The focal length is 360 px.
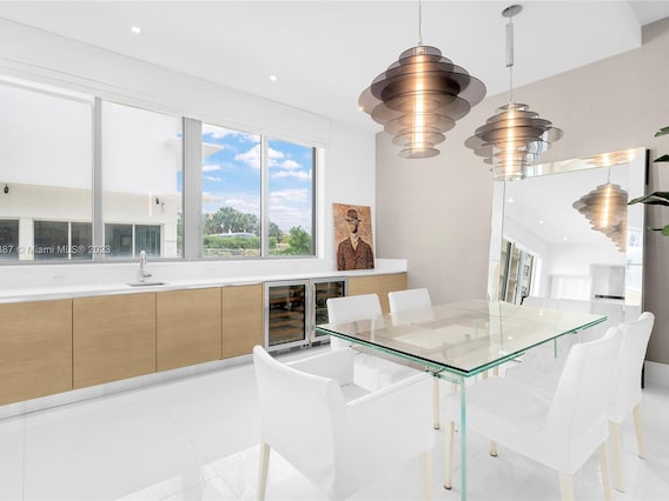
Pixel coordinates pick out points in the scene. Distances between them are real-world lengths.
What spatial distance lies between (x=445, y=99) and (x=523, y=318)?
148 cm

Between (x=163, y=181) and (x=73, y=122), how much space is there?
0.82 meters

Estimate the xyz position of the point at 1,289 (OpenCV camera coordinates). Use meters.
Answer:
(-2.42, 0.29, 2.67)

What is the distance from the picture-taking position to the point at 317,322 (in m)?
4.13

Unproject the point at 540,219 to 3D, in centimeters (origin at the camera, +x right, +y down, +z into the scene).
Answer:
(203, -31, 358)

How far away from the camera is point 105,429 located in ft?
7.48

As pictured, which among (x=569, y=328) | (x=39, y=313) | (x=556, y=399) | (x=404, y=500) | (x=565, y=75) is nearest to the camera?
(x=556, y=399)

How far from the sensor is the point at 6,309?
2352mm

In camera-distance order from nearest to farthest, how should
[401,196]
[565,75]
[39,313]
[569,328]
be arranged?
[569,328] → [39,313] → [565,75] → [401,196]

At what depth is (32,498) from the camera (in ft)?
5.49

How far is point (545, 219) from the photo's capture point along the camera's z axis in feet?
11.6

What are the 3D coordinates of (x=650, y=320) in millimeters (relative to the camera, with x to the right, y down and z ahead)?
(1527, 338, 1748)

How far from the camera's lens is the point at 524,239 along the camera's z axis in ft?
12.1

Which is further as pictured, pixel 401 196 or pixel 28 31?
pixel 401 196

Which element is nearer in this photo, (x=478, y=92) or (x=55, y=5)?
(x=478, y=92)

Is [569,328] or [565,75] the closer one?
[569,328]

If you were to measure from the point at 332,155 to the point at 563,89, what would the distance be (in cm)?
258

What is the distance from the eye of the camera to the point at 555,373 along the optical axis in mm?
1918

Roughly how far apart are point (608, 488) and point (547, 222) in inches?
102

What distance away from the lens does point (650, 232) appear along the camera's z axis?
2.99 metres

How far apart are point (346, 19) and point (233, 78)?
4.67ft

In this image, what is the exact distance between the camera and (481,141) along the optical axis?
7.20 feet

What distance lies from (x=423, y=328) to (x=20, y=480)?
2175 mm
